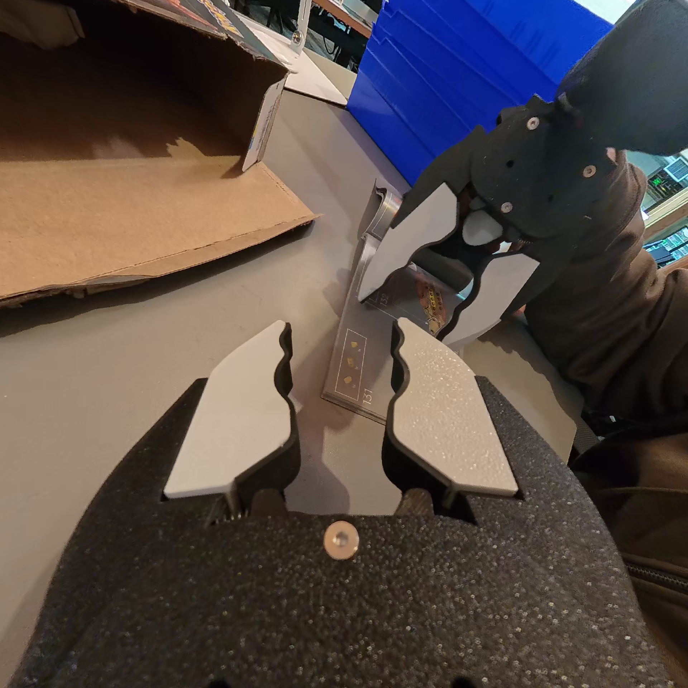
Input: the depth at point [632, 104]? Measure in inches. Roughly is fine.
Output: ~4 in
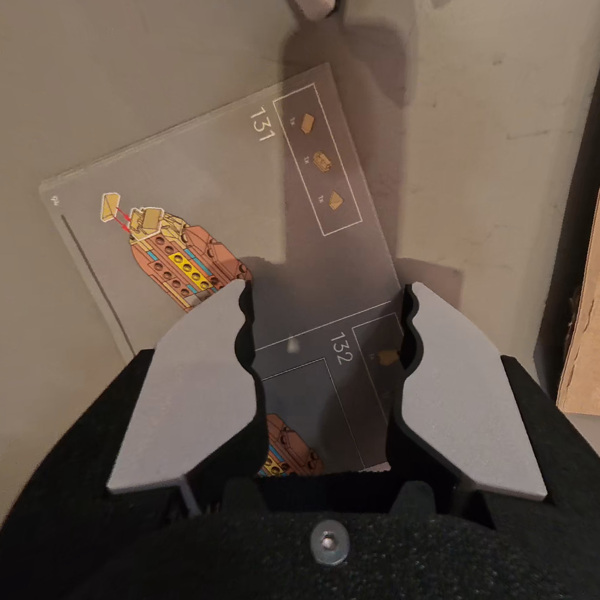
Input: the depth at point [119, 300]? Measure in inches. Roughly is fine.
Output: ~6 in
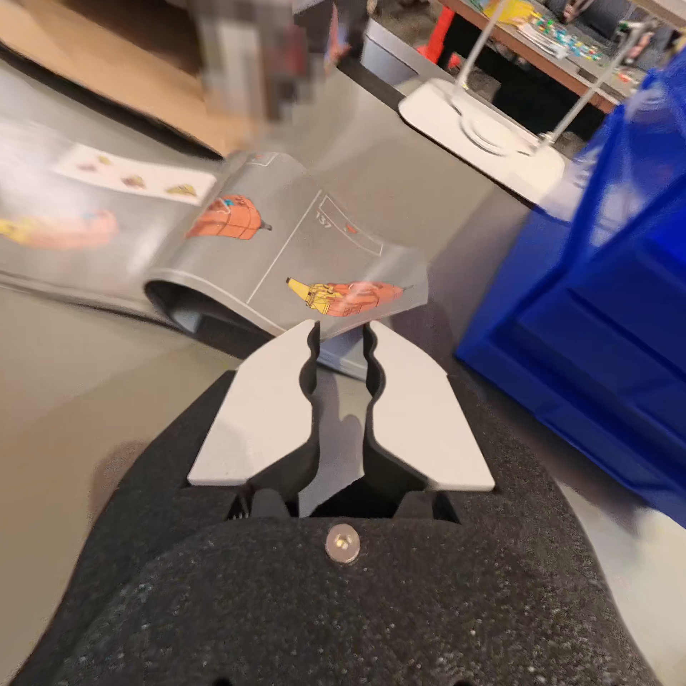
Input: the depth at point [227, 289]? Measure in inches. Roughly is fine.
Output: ~5 in
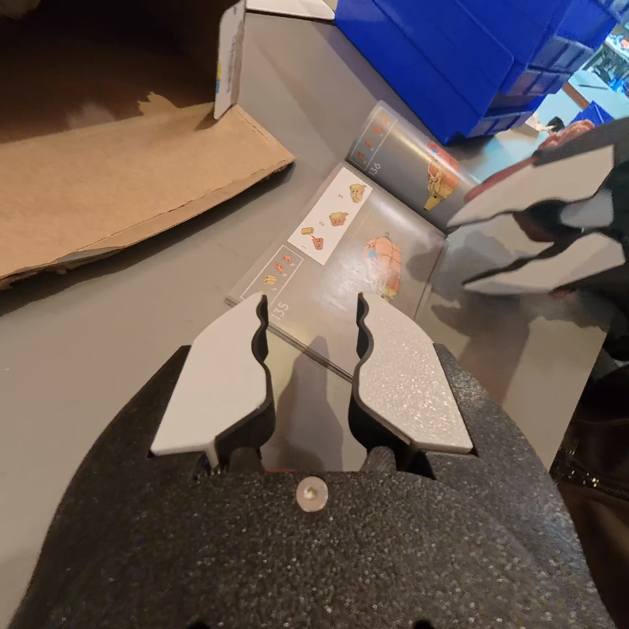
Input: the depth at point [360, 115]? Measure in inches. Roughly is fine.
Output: ~12 in
